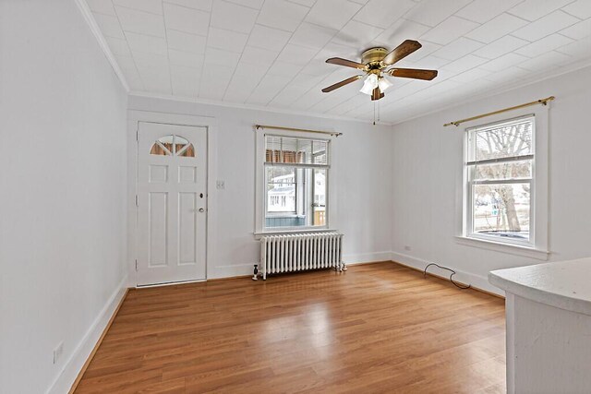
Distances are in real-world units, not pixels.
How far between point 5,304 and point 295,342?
6.16 feet

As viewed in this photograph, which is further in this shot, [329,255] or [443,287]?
[329,255]

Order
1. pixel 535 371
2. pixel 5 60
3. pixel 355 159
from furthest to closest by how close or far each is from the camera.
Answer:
pixel 355 159 → pixel 5 60 → pixel 535 371

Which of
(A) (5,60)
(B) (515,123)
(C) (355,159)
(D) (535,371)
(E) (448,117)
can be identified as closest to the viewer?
(D) (535,371)

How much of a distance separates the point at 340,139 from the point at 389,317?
9.75ft

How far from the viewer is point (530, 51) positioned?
101 inches

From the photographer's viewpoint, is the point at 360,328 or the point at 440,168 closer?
the point at 360,328

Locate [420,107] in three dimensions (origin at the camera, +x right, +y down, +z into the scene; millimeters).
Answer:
(1872, -1340, 4254)

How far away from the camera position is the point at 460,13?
2041 millimetres

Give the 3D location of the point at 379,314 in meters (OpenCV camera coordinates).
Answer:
(0.88, 1.23, 2.97)

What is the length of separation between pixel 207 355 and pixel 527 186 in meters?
3.80

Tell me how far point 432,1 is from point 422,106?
249 cm

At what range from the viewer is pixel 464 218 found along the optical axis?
3.97 m

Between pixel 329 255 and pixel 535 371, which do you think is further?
pixel 329 255

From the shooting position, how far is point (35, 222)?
1416 millimetres

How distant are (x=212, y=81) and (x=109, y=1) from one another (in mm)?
1442

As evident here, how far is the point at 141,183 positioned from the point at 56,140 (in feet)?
7.17

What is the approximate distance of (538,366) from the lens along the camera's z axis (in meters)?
0.69

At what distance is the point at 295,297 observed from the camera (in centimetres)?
345

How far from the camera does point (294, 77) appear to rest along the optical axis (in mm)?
3186

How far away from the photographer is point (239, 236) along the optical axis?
423cm

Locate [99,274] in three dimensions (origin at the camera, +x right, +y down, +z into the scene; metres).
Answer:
(-1.69, 0.67, 2.45)

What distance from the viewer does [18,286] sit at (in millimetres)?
1272
